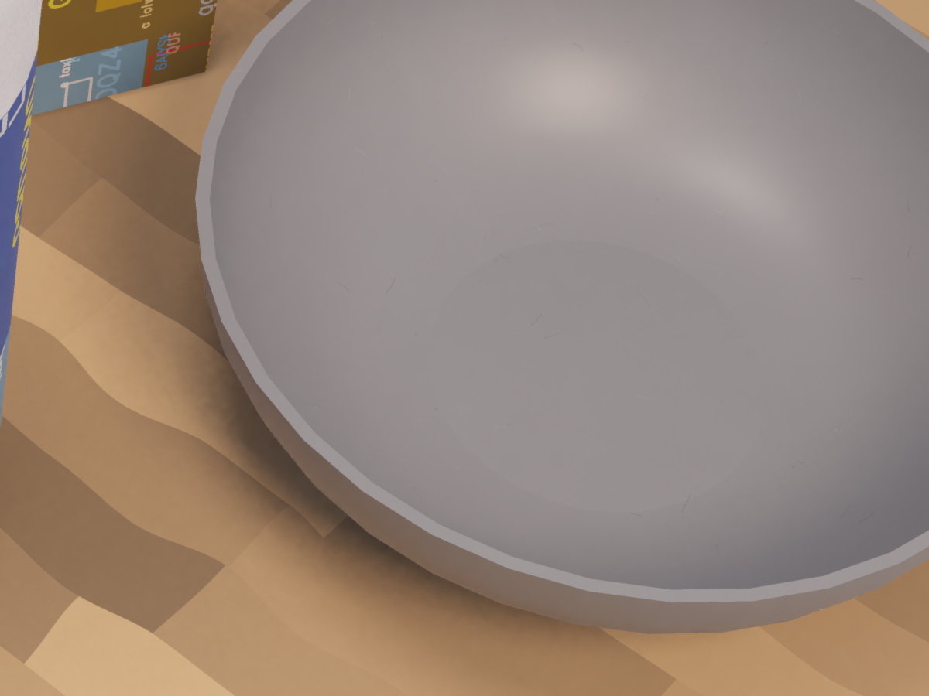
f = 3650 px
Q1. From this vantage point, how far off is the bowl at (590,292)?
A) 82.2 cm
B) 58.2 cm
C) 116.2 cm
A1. A

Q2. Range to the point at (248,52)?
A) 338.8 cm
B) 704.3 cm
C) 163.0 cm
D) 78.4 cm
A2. D

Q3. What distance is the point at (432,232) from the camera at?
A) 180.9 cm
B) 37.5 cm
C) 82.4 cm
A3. C

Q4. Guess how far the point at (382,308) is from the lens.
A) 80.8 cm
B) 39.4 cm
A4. A

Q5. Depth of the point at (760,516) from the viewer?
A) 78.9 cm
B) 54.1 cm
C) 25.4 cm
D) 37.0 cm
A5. A

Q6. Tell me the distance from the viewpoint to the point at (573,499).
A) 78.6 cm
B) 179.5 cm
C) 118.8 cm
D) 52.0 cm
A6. A

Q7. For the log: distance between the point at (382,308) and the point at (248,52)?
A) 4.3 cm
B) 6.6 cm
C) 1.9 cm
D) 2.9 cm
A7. B

